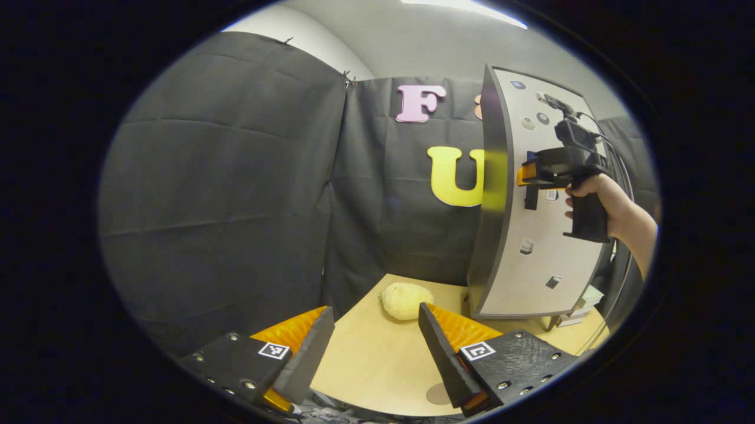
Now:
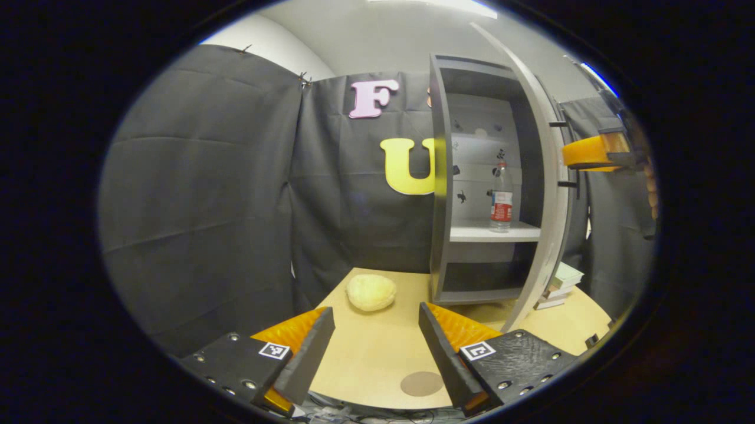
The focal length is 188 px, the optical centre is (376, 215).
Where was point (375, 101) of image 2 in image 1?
[422, 106]
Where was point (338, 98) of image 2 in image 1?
[384, 99]
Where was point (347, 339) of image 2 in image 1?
[378, 347]
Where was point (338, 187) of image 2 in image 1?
[382, 191]
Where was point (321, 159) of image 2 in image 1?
[366, 161]
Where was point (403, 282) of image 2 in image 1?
[439, 293]
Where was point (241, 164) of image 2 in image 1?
[283, 158]
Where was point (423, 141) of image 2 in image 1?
[471, 152]
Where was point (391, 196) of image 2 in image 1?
[435, 205]
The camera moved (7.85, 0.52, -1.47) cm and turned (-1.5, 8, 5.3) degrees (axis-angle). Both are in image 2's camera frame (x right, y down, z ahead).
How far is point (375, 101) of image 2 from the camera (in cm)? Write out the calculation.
Same point in image 1: (422, 106)
Lens distortion: too large to triangulate
Estimated depth ≈ 93.3 cm
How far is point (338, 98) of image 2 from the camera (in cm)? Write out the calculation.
Same point in image 1: (384, 99)
Lens distortion: too large to triangulate
Estimated depth ≈ 94.4 cm
